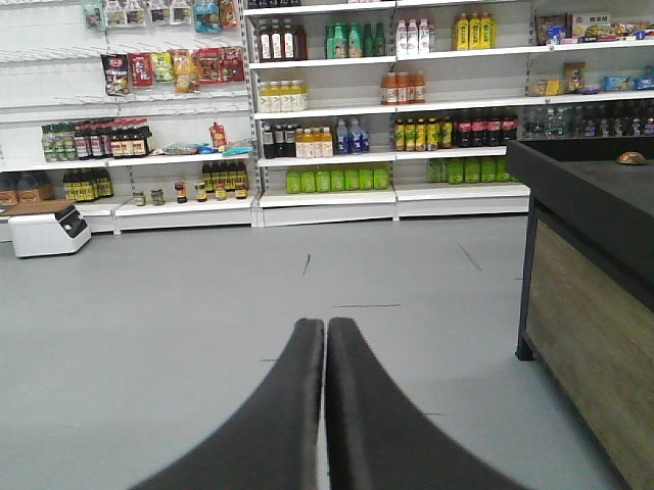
What is the distance between the camera and the surface at (412, 381) (feet)? Leave out the unit. Answer: 5.4
Of the two, the surface at (102, 439) and the surface at (268, 447), which one is farther back? Answer: surface at (102, 439)
Along the viewing direction, how far away is the surface at (94, 466) (feet)? Leave out the unit. Answer: 4.5
